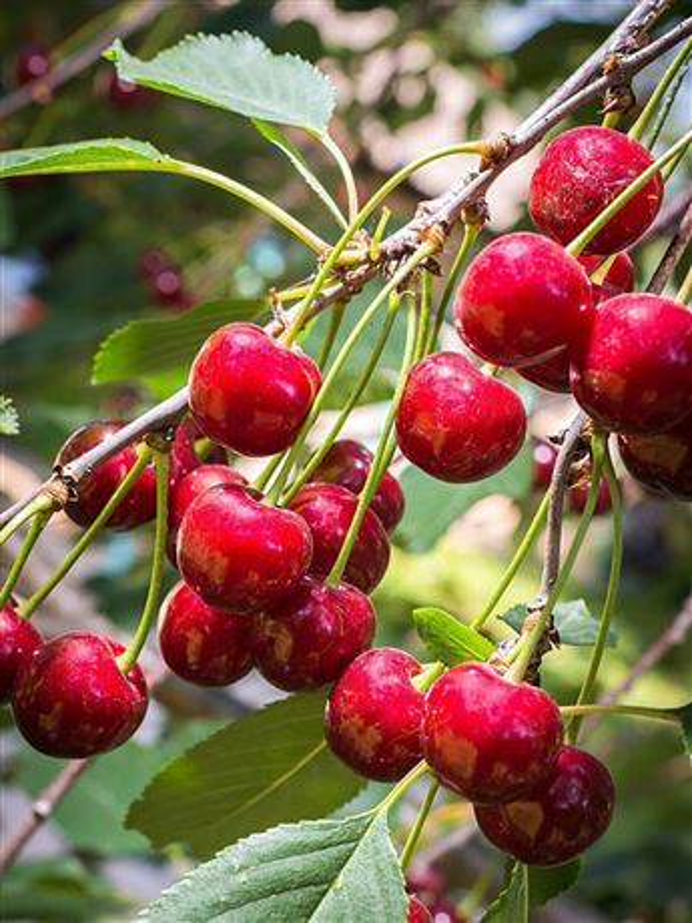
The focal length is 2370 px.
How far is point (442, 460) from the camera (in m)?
0.360
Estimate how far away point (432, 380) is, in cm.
36.0
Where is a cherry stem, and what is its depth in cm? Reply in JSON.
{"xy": [155, 564], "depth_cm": 37.7}
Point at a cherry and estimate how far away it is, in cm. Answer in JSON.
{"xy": [490, 733], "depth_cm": 33.9}
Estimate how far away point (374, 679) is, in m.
0.361
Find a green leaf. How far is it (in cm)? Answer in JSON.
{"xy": [247, 779], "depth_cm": 42.8}
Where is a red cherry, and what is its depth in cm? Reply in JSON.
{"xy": [554, 813], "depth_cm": 36.0}
